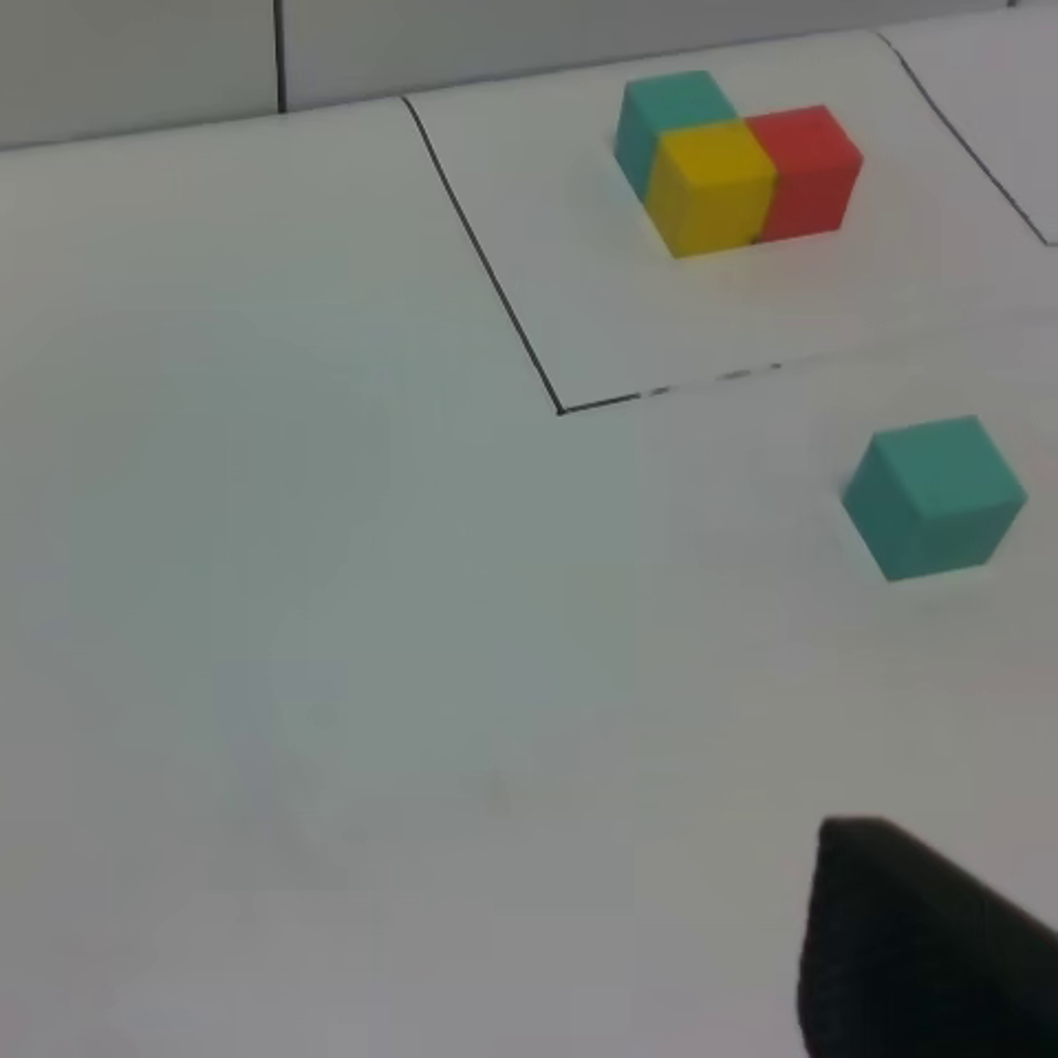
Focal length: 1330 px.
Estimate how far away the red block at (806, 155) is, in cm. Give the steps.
True size ≈ 5.6 cm
Opposite edges: (801, 108), (815, 233)
Size in the image = √((815 − 801)² + (233 − 108)²) = 126 px
Distance = focal length × true size ÷ size in the image = 1330 × 5.6 ÷ 126 = 59.1 cm
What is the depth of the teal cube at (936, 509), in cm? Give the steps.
True size ≈ 5.2 cm
Opposite edges: (920, 426), (949, 569)
Size in the image = √((949 − 920)² + (569 − 426)²) = 146 px
Distance = focal length × true size ÷ size in the image = 1330 × 5.2 ÷ 146 = 47.4 cm
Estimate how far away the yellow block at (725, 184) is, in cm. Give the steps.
True size ≈ 5.6 cm
Opposite edges: (649, 197), (775, 176)
Size in the image = √((775 − 649)² + (197 − 176)²) = 128 px
Distance = focal length × true size ÷ size in the image = 1330 × 5.6 ÷ 128 = 58.2 cm
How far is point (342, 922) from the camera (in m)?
0.405
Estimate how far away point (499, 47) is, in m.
0.678
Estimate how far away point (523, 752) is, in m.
0.442
